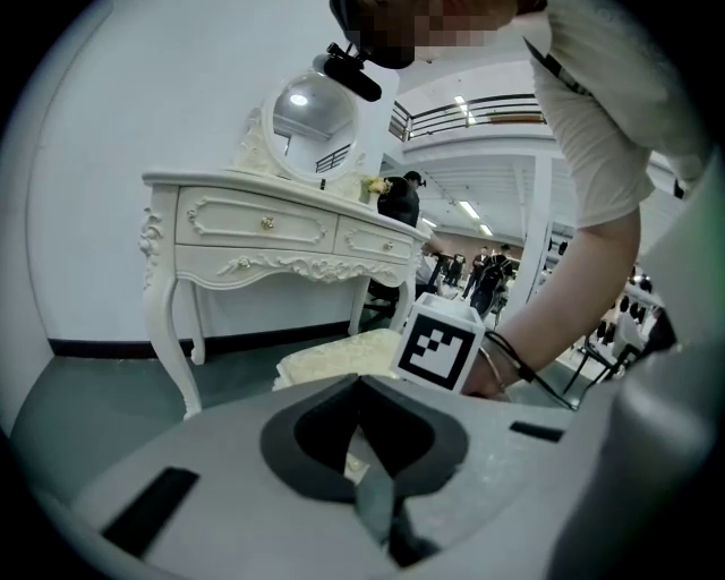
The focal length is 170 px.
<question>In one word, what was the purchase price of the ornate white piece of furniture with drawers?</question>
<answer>Unknown</answer>
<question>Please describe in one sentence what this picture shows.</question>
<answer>A wide-angle view from a gripper shows an ornate white dressing table with a mirror against a wall, a person leaning in from the right beside a cube bearing a black-and-white marker, and several people in a large hall behind.</answer>
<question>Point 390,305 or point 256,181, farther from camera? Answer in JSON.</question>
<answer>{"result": "point 390,305"}</answer>
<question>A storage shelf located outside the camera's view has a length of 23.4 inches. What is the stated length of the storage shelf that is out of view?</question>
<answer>23.4 inches</answer>
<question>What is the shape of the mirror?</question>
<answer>The mirror is oval.</answer>
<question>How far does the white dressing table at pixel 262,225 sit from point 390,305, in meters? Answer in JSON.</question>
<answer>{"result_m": 1.28}</answer>
